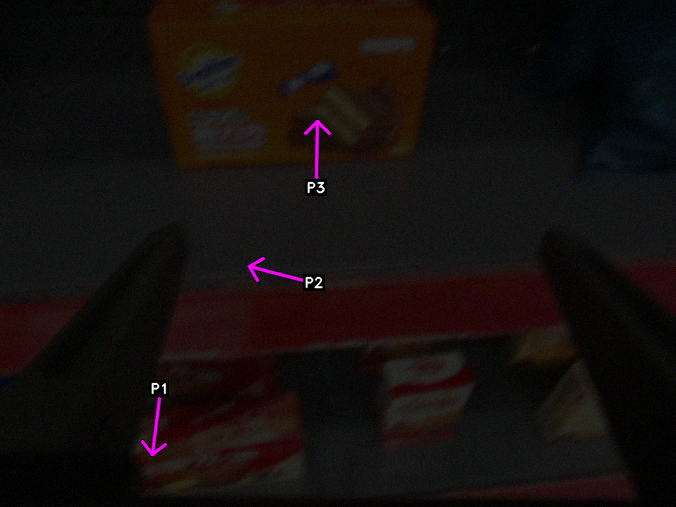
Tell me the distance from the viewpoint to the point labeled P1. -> Maybe 503 millimetres.
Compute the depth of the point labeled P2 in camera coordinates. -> 272 millimetres, roughly.
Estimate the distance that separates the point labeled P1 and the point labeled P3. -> Approximately 399 millimetres.
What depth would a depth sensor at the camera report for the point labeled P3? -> The point labeled P3 sits about 337 millimetres away.
